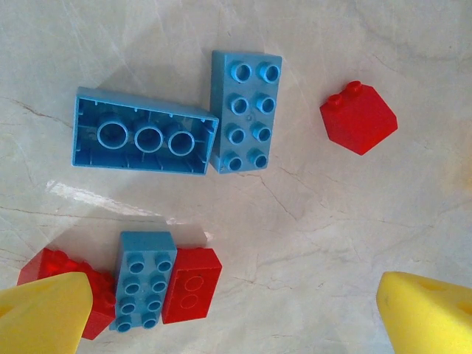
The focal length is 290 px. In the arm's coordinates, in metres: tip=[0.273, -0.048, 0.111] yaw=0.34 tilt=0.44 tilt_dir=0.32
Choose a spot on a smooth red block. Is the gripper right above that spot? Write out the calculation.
Smooth red block: pixel (192, 283)
Spot straight below the gripper: (163, 172)
Error right in the image ≈ 0.006 m
Error up in the image ≈ -0.074 m
Image right, in the arm's axes = (cos(yaw), sin(yaw)) = (cos(0.34), sin(0.34)) = (0.943, 0.333)
Image up, in the arm's axes = (-sin(yaw), cos(yaw)) = (-0.333, 0.943)
Move = error right × image right + error up × image up = 0.006 × (0.943, 0.333) + (-0.074) × (-0.333, 0.943) = (0.030, -0.068) m
Target = tip + move = (0.273, -0.048) + (0.030, -0.068) = (0.303, -0.116) m
Length of the move = √(0.030² + (-0.068)²) = 0.074 m
Lined up (within 0.02 m)? 0.074 ≥ 0.02, so no
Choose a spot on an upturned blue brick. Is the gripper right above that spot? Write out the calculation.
Upturned blue brick: pixel (143, 140)
Spot straight below the gripper: (163, 172)
Error right in the image ≈ -0.011 m
Error up in the image ≈ 0.027 m
Image right, in the arm's axes = (cos(yaw), sin(yaw)) = (cos(0.34), sin(0.34)) = (0.943, 0.333)
Image up, in the arm's axes = (-sin(yaw), cos(yaw)) = (-0.333, 0.943)
Move = error right × image right + error up × image up = -0.011 × (0.943, 0.333) + 0.027 × (-0.333, 0.943) = (-0.019, 0.022) m
Target = tip + move = (0.273, -0.048) + (-0.019, 0.022) = (0.254, -0.026) m
Length of the move = √((-0.019)² + 0.022²) = 0.029 m
Lined up (within 0.02 m)? 0.029 ≥ 0.02, so no
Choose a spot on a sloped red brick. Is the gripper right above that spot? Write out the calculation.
Sloped red brick: pixel (359, 118)
Spot straight below the gripper: (163, 172)
Error right in the image ≈ 0.121 m
Error up in the image ≈ 0.024 m
Image right, in the arm's axes = (cos(yaw), sin(yaw)) = (cos(0.34), sin(0.34)) = (0.943, 0.333)
Image up, in the arm's axes = (-sin(yaw), cos(yaw)) = (-0.333, 0.943)
Move = error right × image right + error up × image up = 0.121 × (0.943, 0.333) + 0.024 × (-0.333, 0.943) = (0.106, 0.063) m
Target = tip + move = (0.273, -0.048) + (0.106, 0.063) = (0.379, 0.015) m
Length of the move = √(0.106² + 0.063²) = 0.123 m
Lined up (within 0.02 m)? 0.123 ≥ 0.02, so no
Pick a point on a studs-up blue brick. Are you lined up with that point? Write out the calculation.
Studs-up blue brick: pixel (247, 111)
Spot straight below the gripper: (163, 172)
Error right in the image ≈ 0.043 m
Error up in the image ≈ 0.036 m
Image right, in the arm's axes = (cos(yaw), sin(yaw)) = (cos(0.34), sin(0.34)) = (0.943, 0.333)
Image up, in the arm's axes = (-sin(yaw), cos(yaw)) = (-0.333, 0.943)
Move = error right × image right + error up × image up = 0.043 × (0.943, 0.333) + 0.036 × (-0.333, 0.943) = (0.029, 0.048) m
Target = tip + move = (0.273, -0.048) + (0.029, 0.048) = (0.302, 0.000) m
Length of the move = √(0.029² + 0.048²) = 0.056 m
Lined up (within 0.02 m)? 0.056 ≥ 0.02, so no
